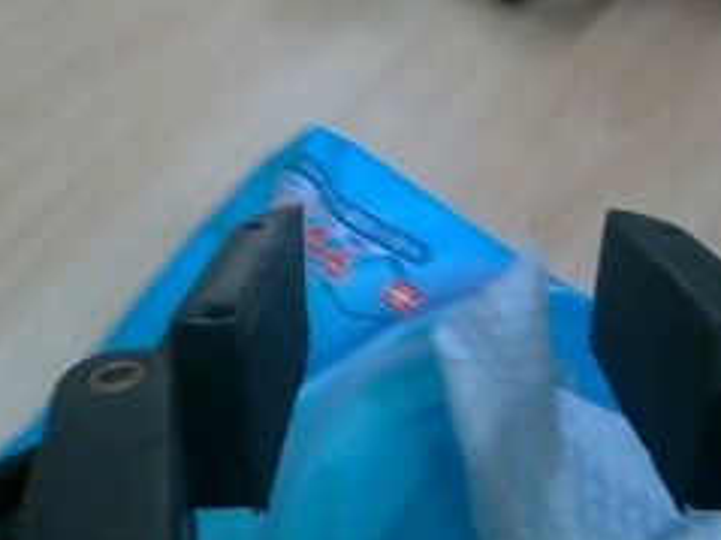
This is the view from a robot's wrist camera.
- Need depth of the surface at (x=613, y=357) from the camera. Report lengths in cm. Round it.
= 10
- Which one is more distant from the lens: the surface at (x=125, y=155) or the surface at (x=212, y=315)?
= surface at (x=125, y=155)
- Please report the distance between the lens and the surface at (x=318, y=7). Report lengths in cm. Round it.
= 26
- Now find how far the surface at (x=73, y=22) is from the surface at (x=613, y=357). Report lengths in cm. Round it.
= 24
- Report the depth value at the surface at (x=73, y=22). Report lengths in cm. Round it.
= 25
